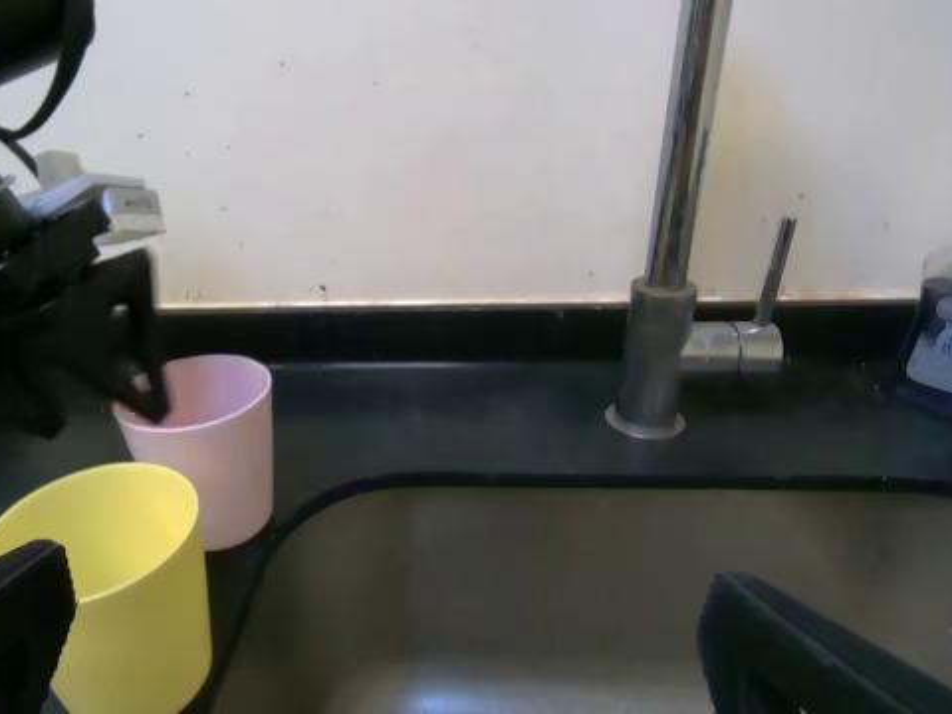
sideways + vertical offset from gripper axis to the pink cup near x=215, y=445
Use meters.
The gripper should go 0.084 meters left and 0.103 meters down.
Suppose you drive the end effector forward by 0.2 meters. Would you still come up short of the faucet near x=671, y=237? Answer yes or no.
Yes.
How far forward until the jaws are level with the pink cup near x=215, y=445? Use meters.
Around 0.180 meters to go.
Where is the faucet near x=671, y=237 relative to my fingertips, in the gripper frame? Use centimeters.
The fingertips will meet the faucet near x=671, y=237 after a gripper-frame move of 16.4 centimeters right, 4.0 centimeters down and 31.0 centimeters forward.
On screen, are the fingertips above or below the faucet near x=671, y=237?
In the image, the fingertips are below the faucet near x=671, y=237.
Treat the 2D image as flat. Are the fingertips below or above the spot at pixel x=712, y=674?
The fingertips appear above the spot at pixel x=712, y=674 in the 2D image.
